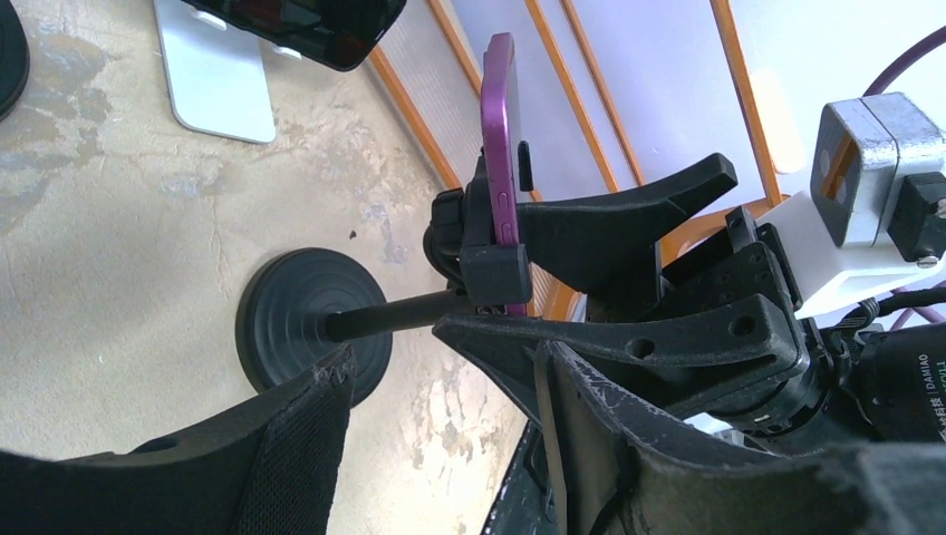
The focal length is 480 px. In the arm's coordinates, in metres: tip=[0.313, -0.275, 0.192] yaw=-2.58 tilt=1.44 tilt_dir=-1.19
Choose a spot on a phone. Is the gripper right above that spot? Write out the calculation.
Phone: at (332, 30)
Where the gripper would land: (175, 424)
Error right in the image ≈ -0.011 m, ignoring height (the point only appears right of the landing spot because of the viewpoint)
Error up in the image ≈ 0.241 m
Image right, in the arm's axes = (cos(yaw), sin(yaw)) = (cos(-2.58), sin(-2.58)) = (-0.846, -0.533)
Image up, in the arm's axes = (-sin(yaw), cos(yaw)) = (0.533, -0.846)
Move = error right * image right + error up * image up = -0.011 * (-0.846, -0.533) + 0.241 * (0.533, -0.846) = (0.138, -0.198) m
Target = tip + move = (0.313, -0.275) + (0.138, -0.198) = (0.451, -0.473) m
Length of the move = sqrt(0.138^2 + (-0.198)^2) = 0.241 m
Lined up (within 0.02 m)? 0.241 >= 0.02, so no
